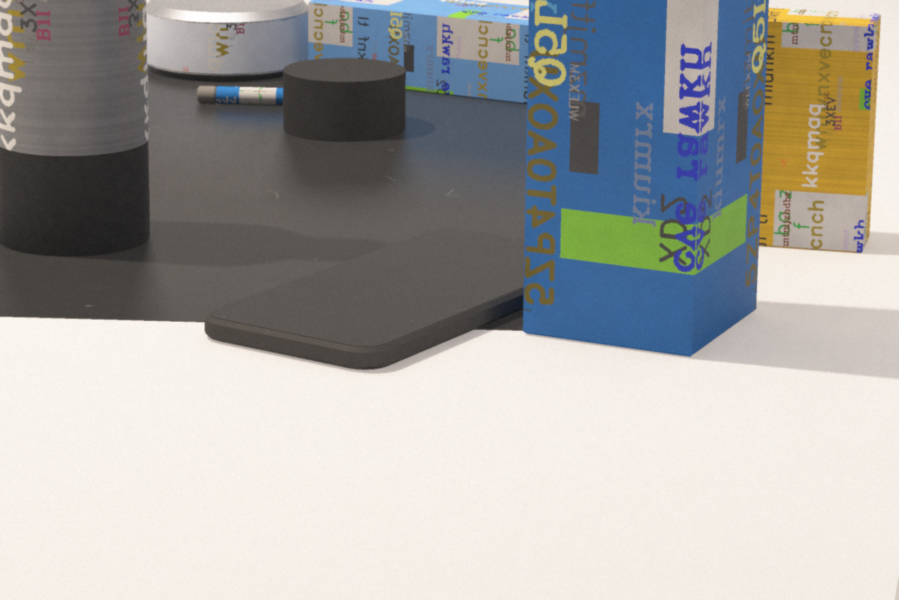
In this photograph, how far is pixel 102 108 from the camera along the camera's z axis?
1116 millimetres

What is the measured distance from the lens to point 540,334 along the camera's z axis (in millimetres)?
1030

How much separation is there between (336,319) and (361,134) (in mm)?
322

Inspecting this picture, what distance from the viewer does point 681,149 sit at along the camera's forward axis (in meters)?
0.989

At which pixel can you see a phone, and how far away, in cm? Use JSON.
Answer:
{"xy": [383, 301], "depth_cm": 104.0}

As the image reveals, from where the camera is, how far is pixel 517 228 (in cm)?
117.8

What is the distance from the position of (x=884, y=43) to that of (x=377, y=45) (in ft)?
1.000

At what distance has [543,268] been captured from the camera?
102.3cm

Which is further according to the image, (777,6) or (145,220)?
(777,6)

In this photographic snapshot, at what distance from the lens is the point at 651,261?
3.294 ft

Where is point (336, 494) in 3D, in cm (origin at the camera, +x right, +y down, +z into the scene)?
(-3.4, 5.8, 86.8)

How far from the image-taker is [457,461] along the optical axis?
898 mm

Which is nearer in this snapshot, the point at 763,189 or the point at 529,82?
the point at 529,82

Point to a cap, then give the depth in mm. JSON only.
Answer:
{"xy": [344, 99], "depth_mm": 1324}

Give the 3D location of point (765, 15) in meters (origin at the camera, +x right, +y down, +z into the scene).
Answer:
(0.112, -0.101, 1.032)

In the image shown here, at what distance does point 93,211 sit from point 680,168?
0.837 feet

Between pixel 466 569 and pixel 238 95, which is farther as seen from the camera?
pixel 238 95

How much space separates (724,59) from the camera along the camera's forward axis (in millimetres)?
998

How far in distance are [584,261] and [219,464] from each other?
18.1 cm
